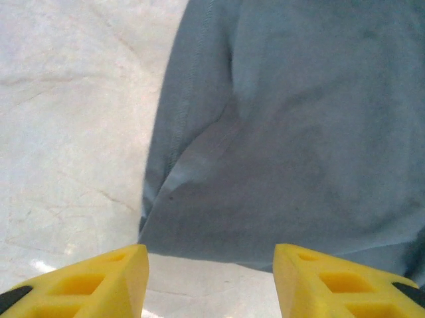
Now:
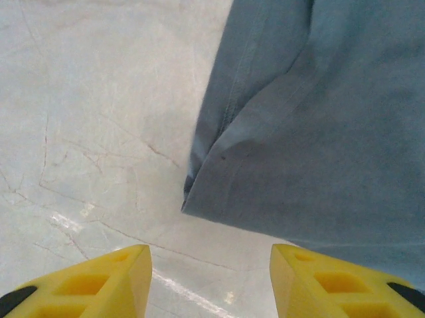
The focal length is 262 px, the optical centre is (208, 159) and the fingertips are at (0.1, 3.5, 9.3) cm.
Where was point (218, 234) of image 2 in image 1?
[172, 267]
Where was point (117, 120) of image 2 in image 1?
[74, 176]
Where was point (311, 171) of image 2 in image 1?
[247, 201]
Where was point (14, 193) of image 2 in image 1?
out of view
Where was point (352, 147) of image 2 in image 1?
[280, 176]
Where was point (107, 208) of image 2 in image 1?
[71, 254]
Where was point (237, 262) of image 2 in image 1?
[194, 288]
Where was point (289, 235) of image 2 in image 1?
[232, 259]
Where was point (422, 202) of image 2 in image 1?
[344, 217]
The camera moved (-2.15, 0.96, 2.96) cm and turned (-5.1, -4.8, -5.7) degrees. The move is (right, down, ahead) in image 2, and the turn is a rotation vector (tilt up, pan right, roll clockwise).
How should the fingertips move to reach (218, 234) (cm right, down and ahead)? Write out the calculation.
In image 1: (172, 267)
Lens distortion: small
Corrected for the turn = (172, 267) rotated by (5.1, 4.8, 5.7) degrees = (186, 237)
Disparity in x = 186 - 218 = -32 px
Pixels from centre = 186 - 208 = -22 px
Depth = (focal length × move right - pixels from centre × move ahead) / disparity = (262 × (-2.15) - (-22) × 2.96) / (-32) = (-563.3 - (-65.12)) / (-32) = -498.18 / (-32) = 15.6 cm
Right of the camera = (x - centre x) × depth / focal length = (218 - 208) × 15.6 / 262 = 0.6 cm
Down from the camera = (y - centre y) × depth / focal length = (234 - 159) × 15.6 / 262 = 4.5 cm
Offset = (right, down, depth) - fingertips = (0.6, 4.5, 15.6) - (0.1, 3.5, 9.3) = (0.5, 1.0, 6.3) cm
Would closing now pinch that exact spot? no
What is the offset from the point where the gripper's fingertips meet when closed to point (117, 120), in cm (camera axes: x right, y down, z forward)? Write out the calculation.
In image 1: (74, 176)
Lens distortion: small
Corrected for the turn = (74, 176) rotated by (5.1, 4.8, 5.7) degrees = (101, 141)
Disparity in y = 141 - 120 = 21 px
Pixels from centre = 141 - 159 = -18 px
Depth = (focal length × move down - pixels from centre × move ahead) / disparity = (262 × 0.96 - (-18) × 2.96) / 21 = (251.52 - (-53.28)) / 21 = 304.8 / 21 = 14.5 cm
Right of the camera = (x - centre x) × depth / focal length = (117 - 208) × 14.5 / 262 = -5.0 cm
Down from the camera = (y - centre y) × depth / focal length = (120 - 159) × 14.5 / 262 = -2.2 cm
Offset = (right, down, depth) - fingertips = (-5.0, -2.2, 14.5) - (0.1, 3.5, 9.3) = (-5.1, -5.7, 5.2) cm
Would closing now pinch that exact spot? no
